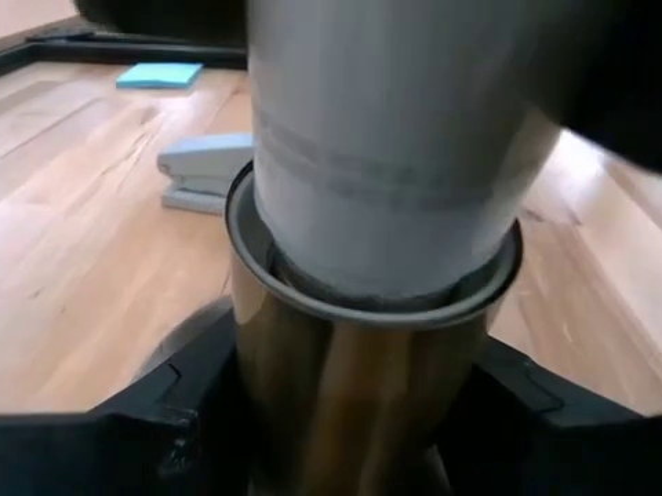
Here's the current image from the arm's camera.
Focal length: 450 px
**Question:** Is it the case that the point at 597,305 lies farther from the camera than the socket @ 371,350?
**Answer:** Yes.

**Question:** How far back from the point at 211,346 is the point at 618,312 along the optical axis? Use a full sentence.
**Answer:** The depth offset of the point at 618,312 relative to the point at 211,346 is 12.2cm.

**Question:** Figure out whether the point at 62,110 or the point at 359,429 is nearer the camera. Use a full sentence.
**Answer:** From the camera's viewpoint, the closer of the point at 359,429 and the point at 62,110 is the point at 359,429.

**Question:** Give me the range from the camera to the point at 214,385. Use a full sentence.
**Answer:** Measured from the camera, the point at 214,385 is 6.5cm away.

